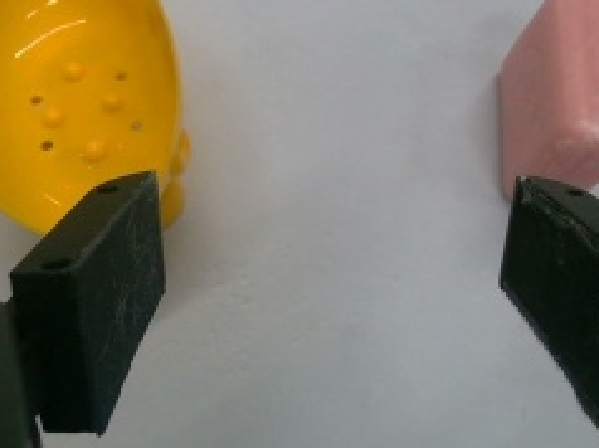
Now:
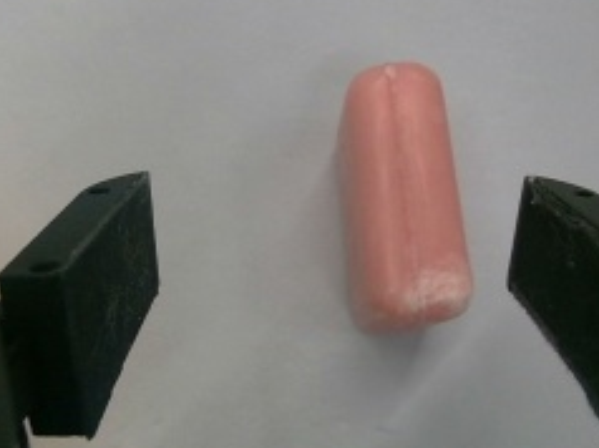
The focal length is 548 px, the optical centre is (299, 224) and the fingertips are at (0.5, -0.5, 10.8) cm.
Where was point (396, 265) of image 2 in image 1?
[585, 104]
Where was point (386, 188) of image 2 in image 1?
[577, 64]
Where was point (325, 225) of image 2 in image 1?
[482, 125]
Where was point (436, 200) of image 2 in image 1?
out of view
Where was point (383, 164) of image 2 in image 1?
[571, 53]
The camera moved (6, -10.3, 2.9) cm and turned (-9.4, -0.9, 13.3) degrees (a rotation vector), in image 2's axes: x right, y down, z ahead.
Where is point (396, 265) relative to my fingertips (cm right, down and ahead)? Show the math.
Same point in image 1: (585, 104)
Lens distortion: small
Corrected for the turn = (585, 104) rotated by (9.4, 0.9, -13.3) degrees = (566, -65)
Parallax in y = -65 - 265 = -330 px
Pixels from centre = -65 - 224 = -289 px
Depth = (focal length * move down - pixels from centre * move ahead) / parallax = (548 * (-10.3) - (-289) * 2.9) / (-330) = (-5644.4 - (-838.1)) / (-330) = -4806.3 / (-330) = 14.6 cm
Right of the camera = (x - centre x) * depth / focal length = (396 - 299) * 14.6 / 548 = 2.6 cm
Down from the camera = (y - centre y) * depth / focal length = (265 - 224) * 14.6 / 548 = 1.1 cm
Offset = (right, down, depth) - fingertips = (2.6, 1.1, 14.6) - (0.5, -0.5, 10.8) = (2.1, 1.6, 3.8) cm
Between the fingers? no
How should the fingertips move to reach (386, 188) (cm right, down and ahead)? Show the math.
Same point in image 1: (577, 64)
Lens distortion: small
Corrected for the turn = (577, 64) rotated by (9.4, 0.9, -13.3) degrees = (550, -108)
Parallax in y = -108 - 188 = -296 px
Pixels from centre = -108 - 224 = -332 px
Depth = (focal length * move down - pixels from centre * move ahead) / parallax = (548 * (-10.3) - (-332) * 2.9) / (-296) = (-5644.4 - (-962.8)) / (-296) = -4681.6 / (-296) = 15.8 cm
Right of the camera = (x - centre x) * depth / focal length = (386 - 299) * 15.8 / 548 = 2.5 cm
Down from the camera = (y - centre y) * depth / focal length = (188 - 224) * 15.8 / 548 = -1.0 cm
Offset = (right, down, depth) - fingertips = (2.5, -1.0, 15.8) - (0.5, -0.5, 10.8) = (2.0, -0.5, 5.0) cm
Between the fingers? no
